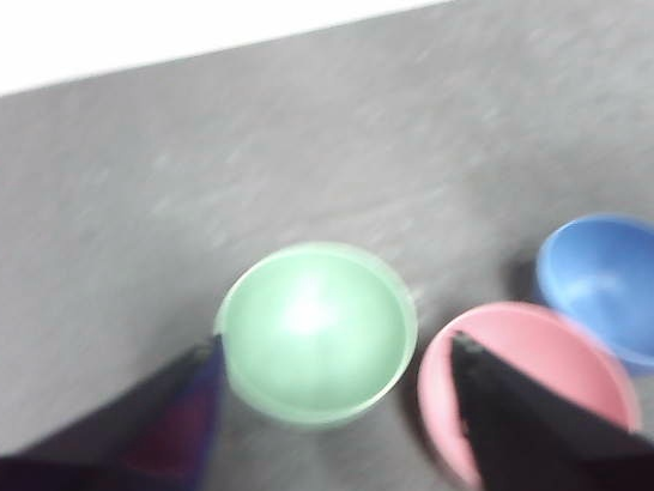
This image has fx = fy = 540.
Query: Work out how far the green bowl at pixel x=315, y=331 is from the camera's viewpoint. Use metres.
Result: approximately 0.493 m
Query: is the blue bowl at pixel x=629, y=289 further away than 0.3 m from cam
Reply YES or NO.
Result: YES
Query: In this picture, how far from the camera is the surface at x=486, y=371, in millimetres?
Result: approximately 105 mm
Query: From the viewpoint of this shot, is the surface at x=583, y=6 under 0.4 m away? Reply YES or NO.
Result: NO
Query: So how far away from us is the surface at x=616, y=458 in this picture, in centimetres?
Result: approximately 7.0 cm
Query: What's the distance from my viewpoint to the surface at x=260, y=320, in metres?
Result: approximately 0.469 m
